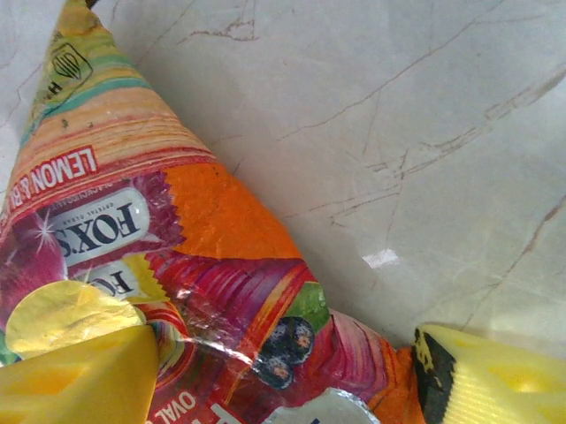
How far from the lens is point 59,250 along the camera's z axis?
7.5 centimetres

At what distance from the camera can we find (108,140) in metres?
0.073

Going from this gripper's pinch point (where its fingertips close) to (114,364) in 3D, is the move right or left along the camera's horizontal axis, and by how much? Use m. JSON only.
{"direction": "left", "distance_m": 0.035}

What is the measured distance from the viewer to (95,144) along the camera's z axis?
73mm

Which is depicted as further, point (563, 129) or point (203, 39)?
point (203, 39)

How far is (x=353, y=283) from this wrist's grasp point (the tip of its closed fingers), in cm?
2.5

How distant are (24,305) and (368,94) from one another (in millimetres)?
89

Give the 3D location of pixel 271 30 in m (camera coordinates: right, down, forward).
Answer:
(-0.002, -0.040, 0.075)

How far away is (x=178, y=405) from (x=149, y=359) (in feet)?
0.041

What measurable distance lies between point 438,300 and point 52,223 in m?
0.092

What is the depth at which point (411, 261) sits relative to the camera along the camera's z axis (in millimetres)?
85

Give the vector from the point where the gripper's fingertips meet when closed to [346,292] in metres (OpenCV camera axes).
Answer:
(0.017, -0.013, 0.004)

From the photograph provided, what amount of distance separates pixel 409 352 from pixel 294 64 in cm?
7.6

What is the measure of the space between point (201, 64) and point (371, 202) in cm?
5.4

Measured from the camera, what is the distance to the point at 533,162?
65 mm

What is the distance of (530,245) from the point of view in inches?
2.81

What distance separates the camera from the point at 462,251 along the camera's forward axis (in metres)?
0.079

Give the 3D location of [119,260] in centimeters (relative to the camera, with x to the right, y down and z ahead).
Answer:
(-3.4, 1.0, 7.5)

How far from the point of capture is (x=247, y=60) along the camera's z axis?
80mm

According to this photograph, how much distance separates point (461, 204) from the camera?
7.4 cm

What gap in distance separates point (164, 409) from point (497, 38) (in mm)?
103

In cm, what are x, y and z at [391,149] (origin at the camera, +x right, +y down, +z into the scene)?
(2.5, -1.4, 7.6)
